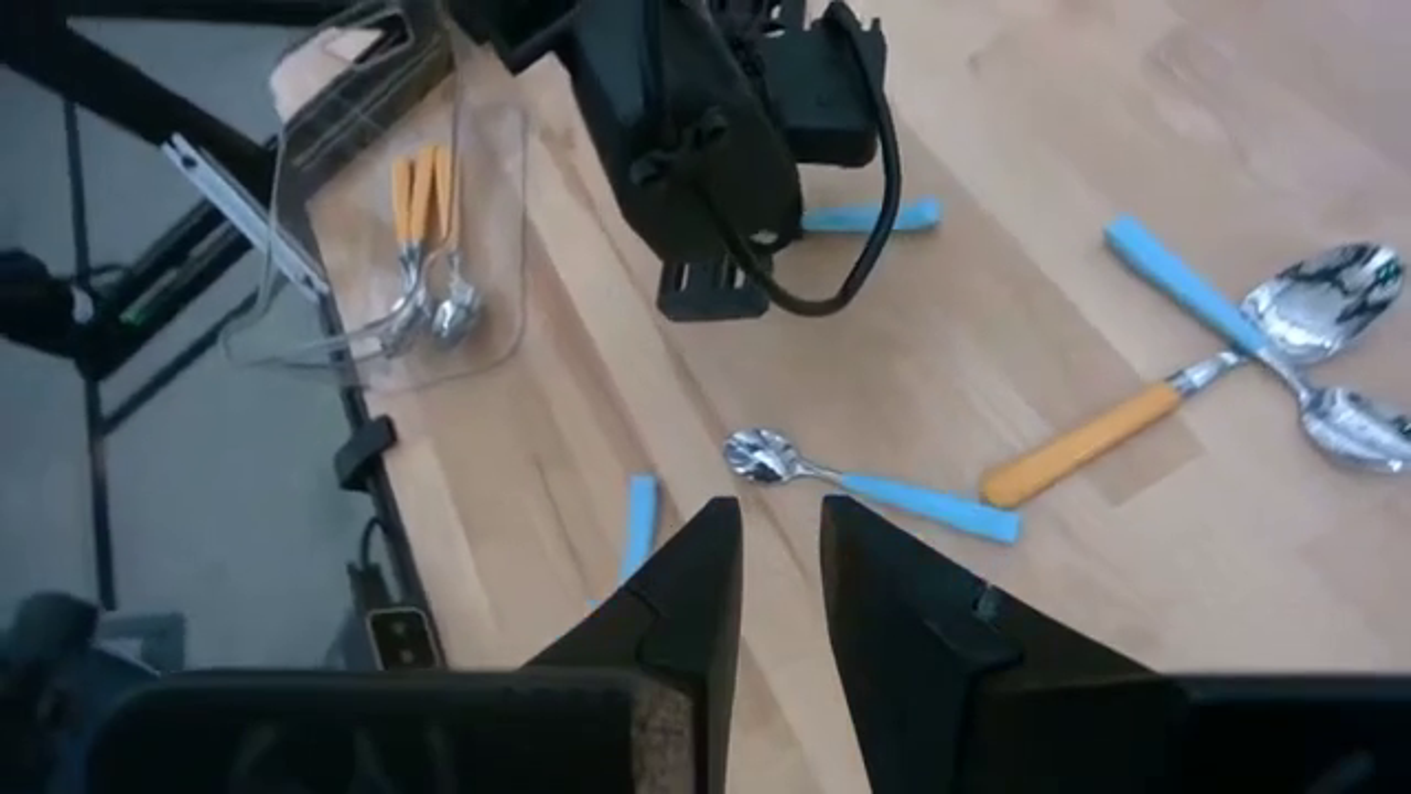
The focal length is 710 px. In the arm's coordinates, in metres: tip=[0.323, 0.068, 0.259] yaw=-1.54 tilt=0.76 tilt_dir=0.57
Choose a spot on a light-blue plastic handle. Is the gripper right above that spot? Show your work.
Light-blue plastic handle: pixel (986, 521)
Going straight down, the gripper lands at: (970, 578)
Error right in the image: about 0.011 m
Error up in the image: about 0.026 m
Image right, in the arm's axes = (cos(yaw), sin(yaw)) = (cos(-1.54), sin(-1.54)) = (0.031, -1.000)
Image up, in the arm's axes = (-sin(yaw), cos(yaw)) = (1.000, 0.031)
Move = error right * image right + error up * image up = 0.011 * (0.031, -1.000) + 0.026 * (1.000, 0.031) = (0.026, -0.010) m
Target = tip + move = (0.323, 0.068) + (0.026, -0.010) = (0.349, 0.058) m
Distance to move = sqrt(0.026^2 + (-0.010)^2) = 0.028 m
Lined up (within 0.02 m)? 0.028 >= 0.02, so no
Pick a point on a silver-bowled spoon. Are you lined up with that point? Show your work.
Silver-bowled spoon: pixel (766, 462)
Going straight down, the gripper lands at: (970, 578)
Error right in the image: about -0.100 m
Error up in the image: about 0.062 m
Image right, in the arm's axes = (cos(yaw), sin(yaw)) = (cos(-1.54), sin(-1.54)) = (0.031, -1.000)
Image up, in the arm's axes = (-sin(yaw), cos(yaw)) = (1.000, 0.031)
Move = error right * image right + error up * image up = -0.100 * (0.031, -1.000) + 0.062 * (1.000, 0.031) = (0.059, 0.102) m
Target = tip + move = (0.323, 0.068) + (0.059, 0.102) = (0.382, 0.170) m
Distance to move = sqrt(0.059^2 + 0.102^2) = 0.118 m
Lined up (within 0.02 m)? 0.118 >= 0.02, so no
